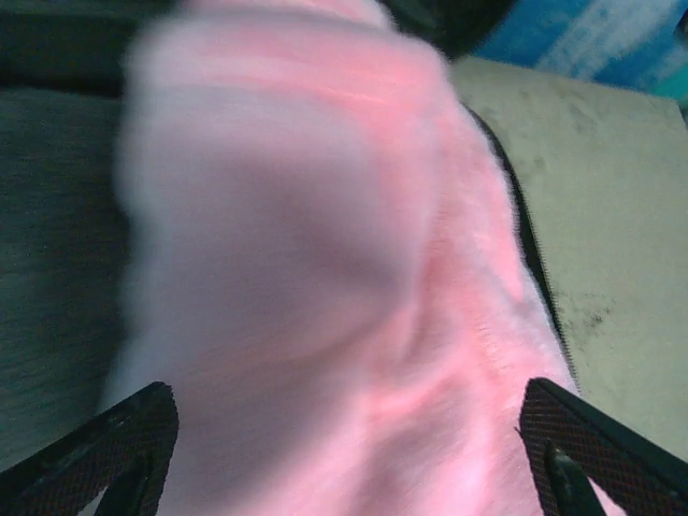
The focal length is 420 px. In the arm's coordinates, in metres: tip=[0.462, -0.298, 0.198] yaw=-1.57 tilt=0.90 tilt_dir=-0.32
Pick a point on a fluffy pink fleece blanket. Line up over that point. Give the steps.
Fluffy pink fleece blanket: at (338, 312)
Spot straight below the gripper: (241, 413)
Gap right in the image ≈ 0.015 m
Gap up in the image ≈ 0.033 m
Image right, in the arm's axes = (cos(yaw), sin(yaw)) = (cos(-1.57), sin(-1.57)) = (0.001, -1.000)
Image up, in the arm's axes = (-sin(yaw), cos(yaw)) = (1.000, 0.001)
Move = gap right · image right + gap up · image up = 0.015 · (0.001, -1.000) + 0.033 · (1.000, 0.001) = (0.033, -0.015) m
Target = tip + move = (0.462, -0.298) + (0.033, -0.015) = (0.495, -0.313) m
Distance to move = √(0.033² + (-0.015)²) = 0.036 m
Lined up already (within 0.02 m)? 0.036 ≥ 0.02, so no
